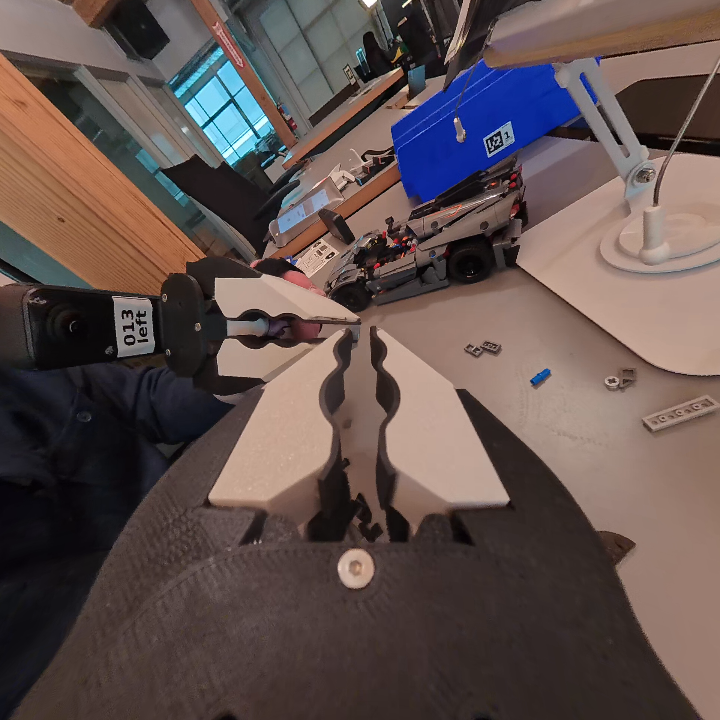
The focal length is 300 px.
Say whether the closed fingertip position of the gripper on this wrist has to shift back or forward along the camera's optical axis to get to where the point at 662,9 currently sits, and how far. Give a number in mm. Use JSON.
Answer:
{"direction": "back", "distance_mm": 35}

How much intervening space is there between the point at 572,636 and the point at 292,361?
0.488ft

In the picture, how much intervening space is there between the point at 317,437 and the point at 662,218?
15.9cm

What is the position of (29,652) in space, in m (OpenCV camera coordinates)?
(-0.244, 0.217, 0.223)

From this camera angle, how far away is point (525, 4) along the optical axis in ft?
0.598

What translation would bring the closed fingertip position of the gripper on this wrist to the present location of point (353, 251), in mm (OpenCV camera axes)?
(-9, -141, 284)

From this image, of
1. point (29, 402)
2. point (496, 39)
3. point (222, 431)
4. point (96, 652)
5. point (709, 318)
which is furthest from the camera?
point (29, 402)

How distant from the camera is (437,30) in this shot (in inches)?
51.38

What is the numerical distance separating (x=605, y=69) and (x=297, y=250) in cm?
64.9

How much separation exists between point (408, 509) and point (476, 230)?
29.2cm

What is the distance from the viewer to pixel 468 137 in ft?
1.496

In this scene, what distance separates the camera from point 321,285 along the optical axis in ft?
1.861

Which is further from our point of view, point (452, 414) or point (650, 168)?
point (650, 168)

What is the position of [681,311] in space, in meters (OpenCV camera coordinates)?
(0.211, -0.032, 0.198)

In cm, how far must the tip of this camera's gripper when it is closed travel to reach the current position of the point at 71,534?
36.1

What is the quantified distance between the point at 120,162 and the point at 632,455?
5.055 meters

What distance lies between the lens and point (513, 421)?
0.217 metres

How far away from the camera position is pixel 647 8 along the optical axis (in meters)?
0.121

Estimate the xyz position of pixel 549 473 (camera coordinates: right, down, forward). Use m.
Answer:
(0.044, 0.026, 0.070)

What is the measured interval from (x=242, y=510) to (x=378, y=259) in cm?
38.2

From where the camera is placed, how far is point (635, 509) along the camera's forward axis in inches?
6.10

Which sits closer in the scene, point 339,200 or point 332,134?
point 339,200

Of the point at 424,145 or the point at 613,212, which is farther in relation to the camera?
the point at 424,145

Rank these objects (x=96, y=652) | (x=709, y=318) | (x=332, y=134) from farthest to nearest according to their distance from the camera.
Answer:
(x=332, y=134)
(x=709, y=318)
(x=96, y=652)

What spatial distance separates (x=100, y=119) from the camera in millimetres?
3379

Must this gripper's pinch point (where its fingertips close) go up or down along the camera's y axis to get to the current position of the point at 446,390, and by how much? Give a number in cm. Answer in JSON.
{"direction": "down", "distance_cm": 2.4}

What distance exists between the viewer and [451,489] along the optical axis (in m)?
0.066
